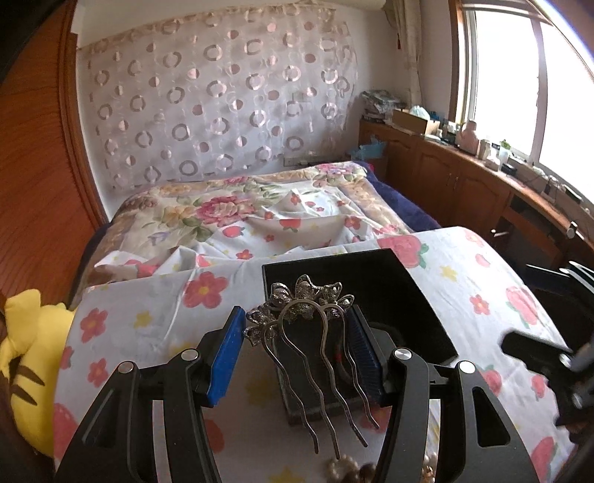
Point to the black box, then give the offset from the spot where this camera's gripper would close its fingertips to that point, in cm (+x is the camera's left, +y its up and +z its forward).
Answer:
[420,297], offset (-10.2, -0.2, 3.6)

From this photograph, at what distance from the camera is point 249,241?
2.436ft

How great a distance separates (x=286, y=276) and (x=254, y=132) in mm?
1784

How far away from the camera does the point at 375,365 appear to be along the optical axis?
7.1cm

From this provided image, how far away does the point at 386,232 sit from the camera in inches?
27.96

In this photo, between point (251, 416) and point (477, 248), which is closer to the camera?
point (251, 416)

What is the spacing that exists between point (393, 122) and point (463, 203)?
0.864 metres

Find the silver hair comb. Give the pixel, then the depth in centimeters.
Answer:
(304, 291), 12.7 centimeters

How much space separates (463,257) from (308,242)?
459 mm

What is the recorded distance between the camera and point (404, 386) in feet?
0.186

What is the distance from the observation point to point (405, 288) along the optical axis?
18.5 cm

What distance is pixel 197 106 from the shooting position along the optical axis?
4.433ft

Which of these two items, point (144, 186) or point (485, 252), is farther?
point (144, 186)

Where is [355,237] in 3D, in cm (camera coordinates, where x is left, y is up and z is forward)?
(-15.2, 4.0, 57.8)

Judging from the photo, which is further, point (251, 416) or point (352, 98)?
point (352, 98)

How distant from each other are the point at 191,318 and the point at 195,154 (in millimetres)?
1763

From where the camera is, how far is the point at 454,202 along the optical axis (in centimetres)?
113.8

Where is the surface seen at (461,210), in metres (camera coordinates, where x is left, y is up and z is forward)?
(-0.994, 0.255, 1.098)

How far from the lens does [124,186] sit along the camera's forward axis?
58.29 inches
